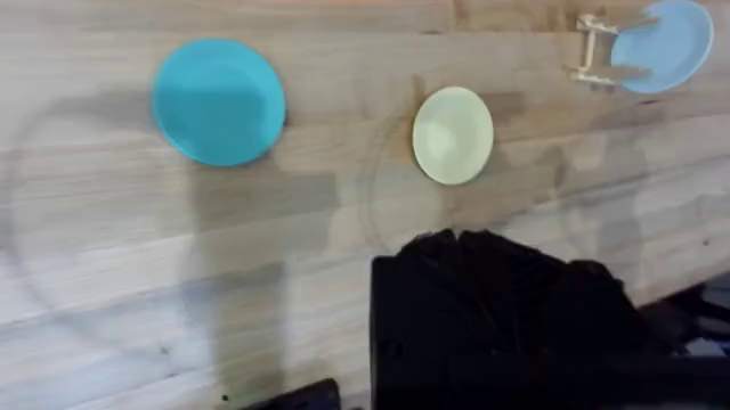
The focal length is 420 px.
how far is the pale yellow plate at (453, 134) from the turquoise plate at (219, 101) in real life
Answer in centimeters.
26.6
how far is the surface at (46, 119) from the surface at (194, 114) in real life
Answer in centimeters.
11.1
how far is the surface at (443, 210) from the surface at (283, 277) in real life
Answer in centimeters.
20.9
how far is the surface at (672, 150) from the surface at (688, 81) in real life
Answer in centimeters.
11.5
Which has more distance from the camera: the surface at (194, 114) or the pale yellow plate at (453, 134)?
pale yellow plate at (453, 134)
